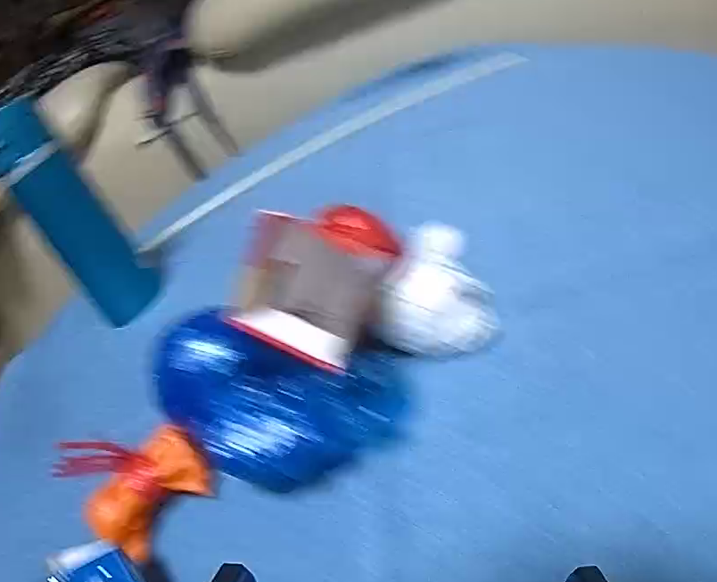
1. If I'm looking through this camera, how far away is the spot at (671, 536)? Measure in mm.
139 millimeters.
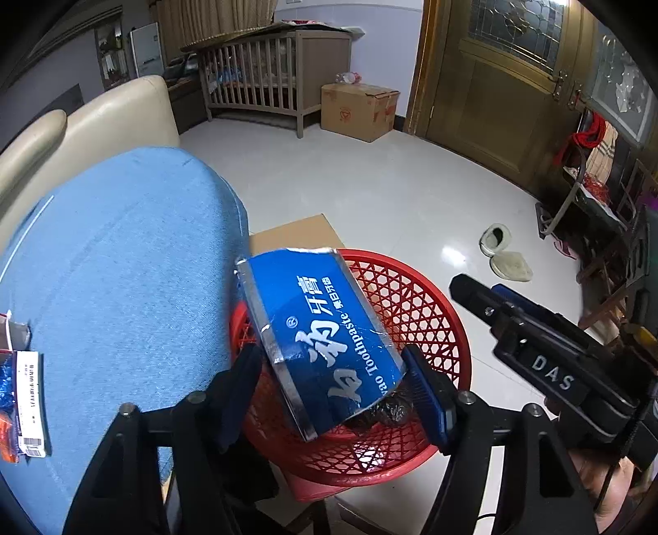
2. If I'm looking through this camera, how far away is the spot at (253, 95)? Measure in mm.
1538 millimeters.
